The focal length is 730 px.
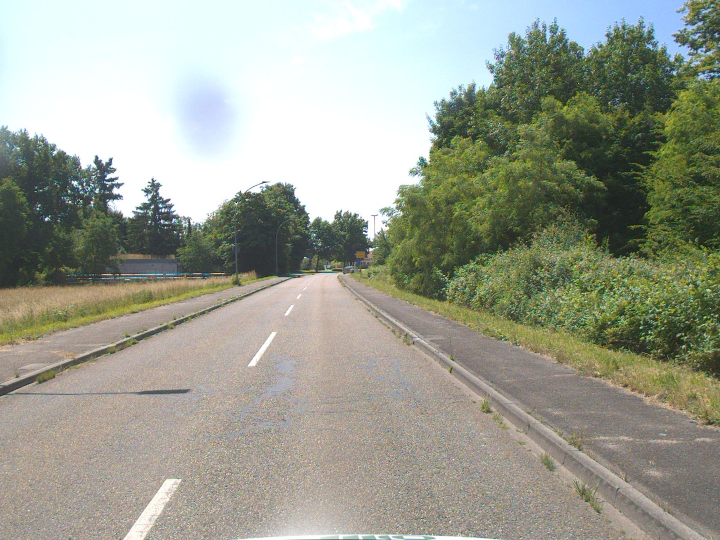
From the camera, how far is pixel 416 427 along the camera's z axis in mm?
7005

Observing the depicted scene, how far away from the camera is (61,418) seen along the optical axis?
764cm

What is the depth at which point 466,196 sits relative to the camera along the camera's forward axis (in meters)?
39.6

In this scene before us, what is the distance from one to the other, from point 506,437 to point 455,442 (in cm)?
53

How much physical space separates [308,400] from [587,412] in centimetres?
305

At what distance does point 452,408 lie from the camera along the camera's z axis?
8014 mm

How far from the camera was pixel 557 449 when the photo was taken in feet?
20.5

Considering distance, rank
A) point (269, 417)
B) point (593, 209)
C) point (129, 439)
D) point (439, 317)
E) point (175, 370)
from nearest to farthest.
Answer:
point (129, 439) < point (269, 417) < point (175, 370) < point (439, 317) < point (593, 209)

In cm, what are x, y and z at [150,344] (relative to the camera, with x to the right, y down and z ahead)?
(-440, 149, 1519)

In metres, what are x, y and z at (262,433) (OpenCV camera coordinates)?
(-0.91, 1.44, 6.72)

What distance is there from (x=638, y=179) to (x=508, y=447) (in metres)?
34.7

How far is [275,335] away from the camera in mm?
16248

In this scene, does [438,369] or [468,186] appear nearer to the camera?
[438,369]

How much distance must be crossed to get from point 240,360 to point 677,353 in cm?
767

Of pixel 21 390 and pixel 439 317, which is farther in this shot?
pixel 439 317

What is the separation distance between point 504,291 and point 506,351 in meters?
12.5

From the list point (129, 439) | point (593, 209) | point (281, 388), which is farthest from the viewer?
point (593, 209)

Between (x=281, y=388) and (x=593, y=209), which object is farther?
(x=593, y=209)

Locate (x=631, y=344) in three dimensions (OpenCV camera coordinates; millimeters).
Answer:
(5305, 1387, 14402)

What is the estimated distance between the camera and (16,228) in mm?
77123

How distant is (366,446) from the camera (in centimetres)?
628

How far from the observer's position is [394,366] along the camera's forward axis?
11209 millimetres

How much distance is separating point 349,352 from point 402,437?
6.59 metres
